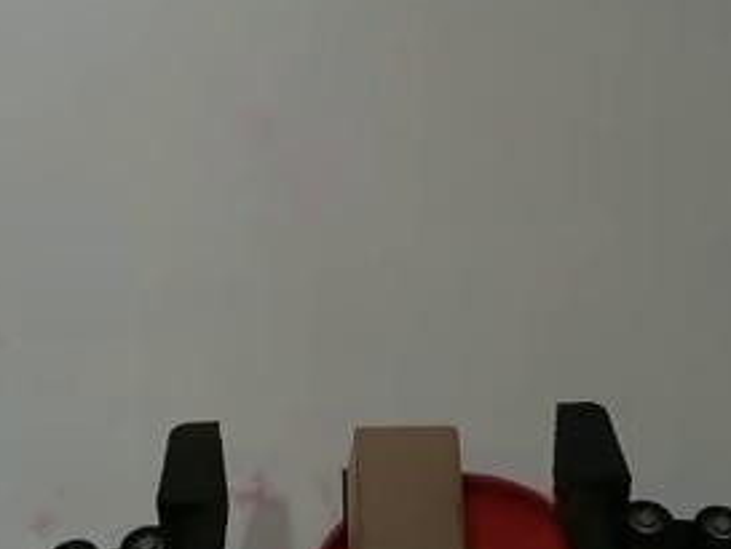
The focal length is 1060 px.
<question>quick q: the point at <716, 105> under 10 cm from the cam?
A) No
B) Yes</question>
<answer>A</answer>
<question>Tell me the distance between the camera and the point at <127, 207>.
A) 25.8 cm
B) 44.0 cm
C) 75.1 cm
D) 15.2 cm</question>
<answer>A</answer>
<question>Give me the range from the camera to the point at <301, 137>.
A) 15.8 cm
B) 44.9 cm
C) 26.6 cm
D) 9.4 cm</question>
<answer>C</answer>
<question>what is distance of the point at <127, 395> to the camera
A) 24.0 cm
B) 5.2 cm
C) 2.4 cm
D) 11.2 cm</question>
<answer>A</answer>
